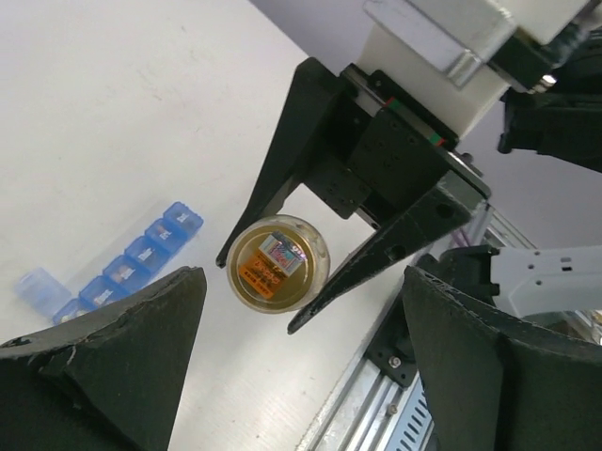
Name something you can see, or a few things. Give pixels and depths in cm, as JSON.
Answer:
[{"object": "blue pill organiser", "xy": [132, 268], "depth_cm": 36.6}]

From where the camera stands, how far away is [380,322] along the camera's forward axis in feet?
1.584

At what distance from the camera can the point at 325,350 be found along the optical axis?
0.435 metres

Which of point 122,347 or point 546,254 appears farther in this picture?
point 546,254

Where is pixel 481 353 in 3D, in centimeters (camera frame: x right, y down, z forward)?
(4.0, 2.8, 8.1)

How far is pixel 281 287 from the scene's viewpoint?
0.157m

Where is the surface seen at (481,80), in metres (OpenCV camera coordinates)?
(0.069, -0.057, 0.139)

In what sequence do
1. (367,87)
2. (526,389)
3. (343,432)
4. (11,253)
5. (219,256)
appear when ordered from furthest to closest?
1. (343,432)
2. (11,253)
3. (219,256)
4. (367,87)
5. (526,389)

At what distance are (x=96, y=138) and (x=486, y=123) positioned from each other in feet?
1.876

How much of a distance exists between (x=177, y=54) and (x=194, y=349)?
41.8cm

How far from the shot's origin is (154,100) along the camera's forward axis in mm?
487

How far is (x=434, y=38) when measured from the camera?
0.362ft

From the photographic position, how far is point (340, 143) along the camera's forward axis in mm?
201

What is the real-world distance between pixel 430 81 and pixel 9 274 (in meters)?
0.391

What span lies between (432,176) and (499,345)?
0.353ft

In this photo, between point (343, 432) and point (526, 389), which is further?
point (343, 432)

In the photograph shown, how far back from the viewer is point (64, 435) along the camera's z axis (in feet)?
0.224

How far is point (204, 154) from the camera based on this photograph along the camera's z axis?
0.482 meters
